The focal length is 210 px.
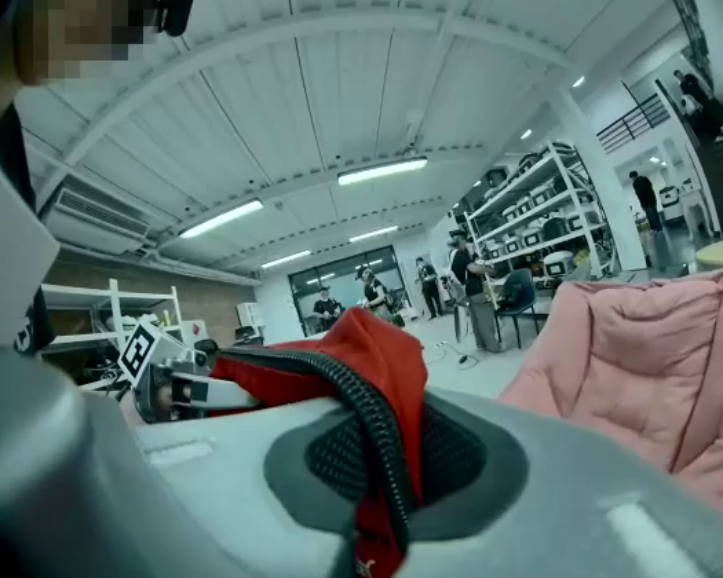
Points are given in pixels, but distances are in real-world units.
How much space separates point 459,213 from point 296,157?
12.235ft

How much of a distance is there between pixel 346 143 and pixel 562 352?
9.467ft

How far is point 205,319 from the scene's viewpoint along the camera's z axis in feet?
12.864

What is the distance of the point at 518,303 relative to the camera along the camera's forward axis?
1988mm

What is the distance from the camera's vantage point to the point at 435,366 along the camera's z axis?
2.384 metres

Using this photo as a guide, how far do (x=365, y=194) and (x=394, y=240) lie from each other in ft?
4.547

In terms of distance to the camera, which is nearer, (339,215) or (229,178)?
(229,178)

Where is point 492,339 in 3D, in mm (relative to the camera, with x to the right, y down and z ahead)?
(1483, 593, 2055)

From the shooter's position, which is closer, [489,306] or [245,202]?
[489,306]

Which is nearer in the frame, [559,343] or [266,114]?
[559,343]

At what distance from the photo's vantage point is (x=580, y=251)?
58.30 inches

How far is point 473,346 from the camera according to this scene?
2.500 metres

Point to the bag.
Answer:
[322,348]

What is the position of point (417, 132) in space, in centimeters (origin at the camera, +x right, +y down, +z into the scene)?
(69.4, -211.5, 232.1)

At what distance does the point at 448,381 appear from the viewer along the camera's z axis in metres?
1.923

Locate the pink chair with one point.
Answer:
(668, 348)

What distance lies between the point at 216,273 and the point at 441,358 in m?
4.568

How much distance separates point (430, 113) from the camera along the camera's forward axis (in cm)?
198.4

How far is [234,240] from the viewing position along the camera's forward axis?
12.745ft
